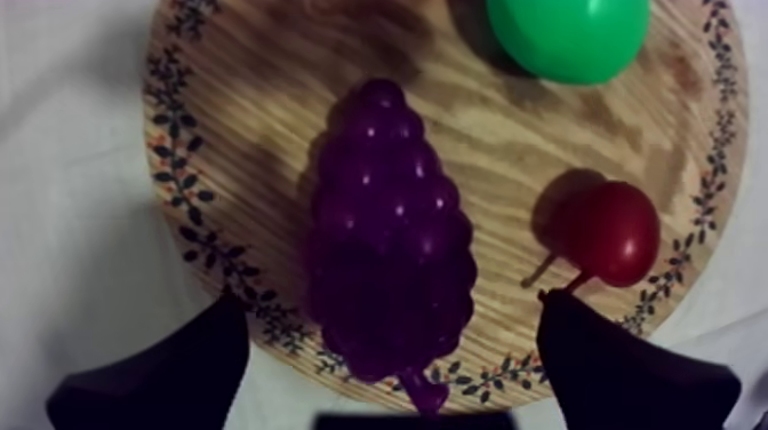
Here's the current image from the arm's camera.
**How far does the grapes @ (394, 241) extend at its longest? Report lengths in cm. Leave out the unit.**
10.8

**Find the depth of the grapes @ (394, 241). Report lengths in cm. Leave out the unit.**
15.6

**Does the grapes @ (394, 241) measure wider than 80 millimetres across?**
nope

